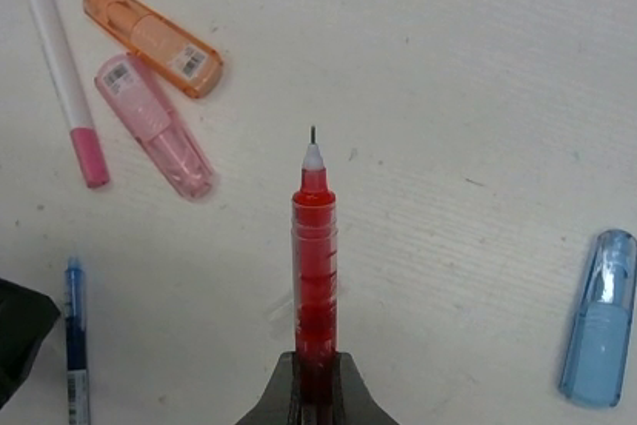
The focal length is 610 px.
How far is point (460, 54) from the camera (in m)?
0.310
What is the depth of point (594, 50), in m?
0.305
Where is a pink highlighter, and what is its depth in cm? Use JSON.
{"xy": [126, 85], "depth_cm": 31.0}
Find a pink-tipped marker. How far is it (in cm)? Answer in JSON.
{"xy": [62, 70], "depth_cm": 32.1}
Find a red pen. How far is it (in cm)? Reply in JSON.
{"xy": [316, 236], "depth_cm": 12.3}
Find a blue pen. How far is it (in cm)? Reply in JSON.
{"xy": [76, 336], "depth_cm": 31.4}
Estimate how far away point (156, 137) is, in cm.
30.9
